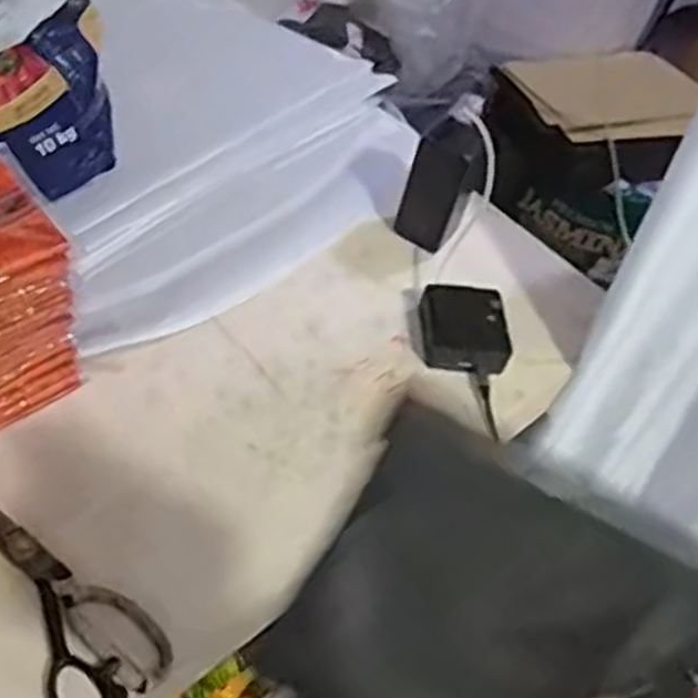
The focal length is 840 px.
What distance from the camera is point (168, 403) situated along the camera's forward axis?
716 millimetres

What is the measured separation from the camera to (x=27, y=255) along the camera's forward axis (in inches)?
21.52

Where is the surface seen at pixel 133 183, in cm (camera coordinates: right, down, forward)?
(-22.6, -17.3, 84.6)

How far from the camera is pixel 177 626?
620 millimetres

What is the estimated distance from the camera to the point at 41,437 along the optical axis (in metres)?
0.661

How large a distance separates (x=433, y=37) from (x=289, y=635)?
133.6 cm

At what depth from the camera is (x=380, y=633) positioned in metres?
0.331

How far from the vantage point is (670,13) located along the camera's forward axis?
217.6 cm

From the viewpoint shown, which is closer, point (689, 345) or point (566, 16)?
point (689, 345)

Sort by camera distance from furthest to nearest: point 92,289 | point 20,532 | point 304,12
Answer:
point 304,12 > point 92,289 > point 20,532

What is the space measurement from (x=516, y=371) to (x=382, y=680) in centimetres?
50.0

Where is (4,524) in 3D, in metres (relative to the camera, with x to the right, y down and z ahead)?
(-0.256, 0.130, 0.611)

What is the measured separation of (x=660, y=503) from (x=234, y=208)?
1.795ft

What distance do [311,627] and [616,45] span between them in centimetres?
152.2

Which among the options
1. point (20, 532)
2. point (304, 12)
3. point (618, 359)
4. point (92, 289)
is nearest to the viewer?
point (20, 532)

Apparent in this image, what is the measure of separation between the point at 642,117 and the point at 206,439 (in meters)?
0.966

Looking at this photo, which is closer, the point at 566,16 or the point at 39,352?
the point at 39,352

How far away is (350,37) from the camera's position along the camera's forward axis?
1.365 meters

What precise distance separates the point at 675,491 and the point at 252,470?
0.491 m

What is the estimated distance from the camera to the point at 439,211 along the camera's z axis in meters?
0.839

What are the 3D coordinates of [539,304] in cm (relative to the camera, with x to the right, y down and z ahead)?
(19.0, -4.9, 89.5)

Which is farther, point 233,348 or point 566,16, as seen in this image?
point 566,16

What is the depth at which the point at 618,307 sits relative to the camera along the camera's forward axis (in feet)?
2.544
